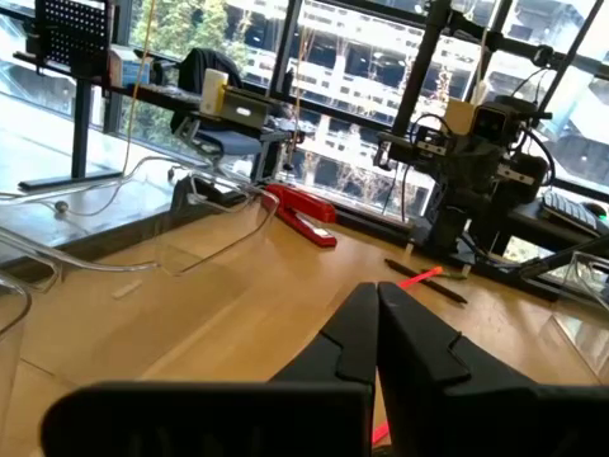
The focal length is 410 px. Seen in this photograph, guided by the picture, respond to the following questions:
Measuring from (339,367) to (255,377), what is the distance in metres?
0.316

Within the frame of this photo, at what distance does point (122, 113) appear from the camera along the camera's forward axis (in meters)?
3.421

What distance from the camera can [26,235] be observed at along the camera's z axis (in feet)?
1.557

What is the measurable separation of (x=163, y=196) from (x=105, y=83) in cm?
188.7

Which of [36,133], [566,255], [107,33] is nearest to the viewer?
[566,255]

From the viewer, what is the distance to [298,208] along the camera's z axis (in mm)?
708

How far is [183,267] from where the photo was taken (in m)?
0.500

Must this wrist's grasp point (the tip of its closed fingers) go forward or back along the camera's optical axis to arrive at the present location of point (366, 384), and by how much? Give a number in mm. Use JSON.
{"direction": "back", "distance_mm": 52}

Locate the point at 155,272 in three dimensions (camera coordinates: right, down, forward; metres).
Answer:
(-0.166, 0.049, 0.475)

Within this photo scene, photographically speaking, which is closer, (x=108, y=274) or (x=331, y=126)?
(x=108, y=274)

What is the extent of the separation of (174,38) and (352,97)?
1.418m

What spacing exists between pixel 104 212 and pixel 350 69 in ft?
8.931

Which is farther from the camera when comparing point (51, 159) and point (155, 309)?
point (51, 159)

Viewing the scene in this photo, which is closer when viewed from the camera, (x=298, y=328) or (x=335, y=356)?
(x=335, y=356)

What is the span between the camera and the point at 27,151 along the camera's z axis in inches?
117.56

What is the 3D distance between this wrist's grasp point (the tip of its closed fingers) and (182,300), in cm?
36.4

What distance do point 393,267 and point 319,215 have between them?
5.85 inches

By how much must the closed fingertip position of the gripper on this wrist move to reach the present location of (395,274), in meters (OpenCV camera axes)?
(0.124, 0.053, 0.528)

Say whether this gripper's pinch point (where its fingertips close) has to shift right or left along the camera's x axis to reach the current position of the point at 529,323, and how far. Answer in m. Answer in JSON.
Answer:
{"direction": "right", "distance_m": 0.322}

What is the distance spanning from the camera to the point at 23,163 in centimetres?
277.4

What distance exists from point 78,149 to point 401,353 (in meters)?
3.052

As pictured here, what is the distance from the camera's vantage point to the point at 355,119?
3022mm

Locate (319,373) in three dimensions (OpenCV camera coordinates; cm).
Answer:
(0.2, 2.1, 6.0)

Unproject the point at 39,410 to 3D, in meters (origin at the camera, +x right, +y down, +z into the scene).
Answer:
(-0.173, 0.120, 0.282)

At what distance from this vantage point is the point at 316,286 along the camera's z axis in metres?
0.537

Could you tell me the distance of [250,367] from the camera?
365 millimetres

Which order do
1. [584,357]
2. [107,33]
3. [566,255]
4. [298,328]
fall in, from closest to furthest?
[298,328] < [584,357] < [566,255] < [107,33]
